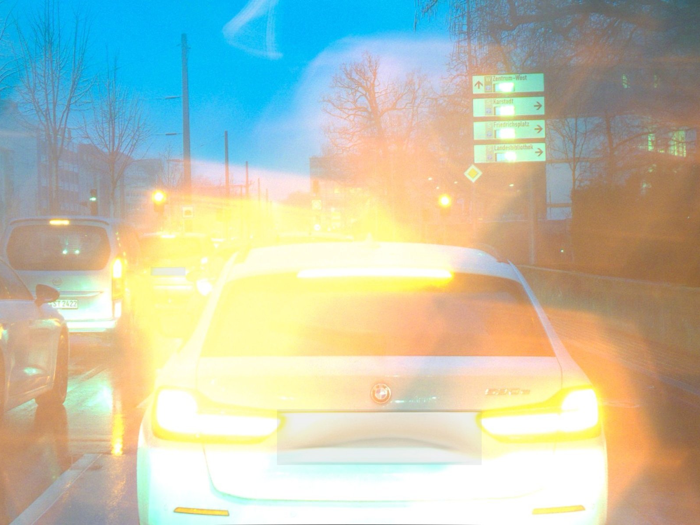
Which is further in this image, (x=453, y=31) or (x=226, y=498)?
(x=453, y=31)

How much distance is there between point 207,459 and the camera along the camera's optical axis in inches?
205

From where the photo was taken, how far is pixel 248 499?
5.13m

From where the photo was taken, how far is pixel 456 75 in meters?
44.5

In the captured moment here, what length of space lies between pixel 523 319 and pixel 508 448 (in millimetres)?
452

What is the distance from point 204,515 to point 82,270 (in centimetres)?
1421

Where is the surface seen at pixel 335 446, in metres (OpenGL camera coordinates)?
(-0.05, -0.63, -5.18)

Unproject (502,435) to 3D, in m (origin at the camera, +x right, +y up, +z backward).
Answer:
(0.53, -0.59, -5.20)

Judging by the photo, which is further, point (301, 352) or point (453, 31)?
point (453, 31)

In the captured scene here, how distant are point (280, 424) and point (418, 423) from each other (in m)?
0.48

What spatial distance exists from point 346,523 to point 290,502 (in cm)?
21

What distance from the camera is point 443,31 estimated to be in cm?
3666

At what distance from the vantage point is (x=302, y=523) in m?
5.10

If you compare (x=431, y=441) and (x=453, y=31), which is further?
(x=453, y=31)

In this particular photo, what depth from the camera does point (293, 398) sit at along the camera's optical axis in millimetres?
5161

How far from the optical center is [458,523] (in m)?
5.12

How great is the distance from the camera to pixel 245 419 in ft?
16.9

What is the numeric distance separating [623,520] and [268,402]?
1348 mm

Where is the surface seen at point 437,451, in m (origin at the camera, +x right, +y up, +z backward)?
(0.30, -0.64, -5.14)

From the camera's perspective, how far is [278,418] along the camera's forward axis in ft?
17.0

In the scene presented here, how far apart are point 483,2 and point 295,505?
3239 centimetres
